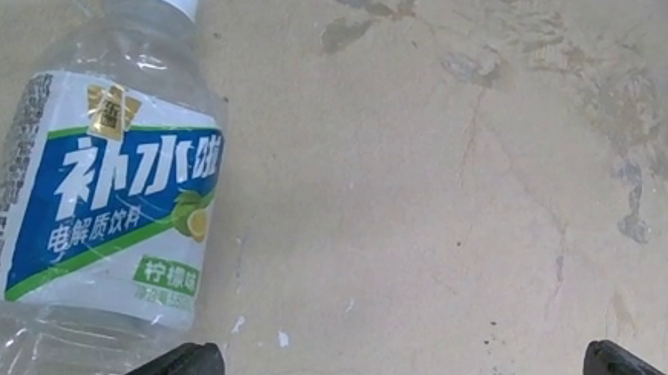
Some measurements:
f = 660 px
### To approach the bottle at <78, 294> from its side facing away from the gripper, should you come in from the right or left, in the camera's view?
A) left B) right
A) left

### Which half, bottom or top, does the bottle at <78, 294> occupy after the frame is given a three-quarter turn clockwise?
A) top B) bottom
B) bottom

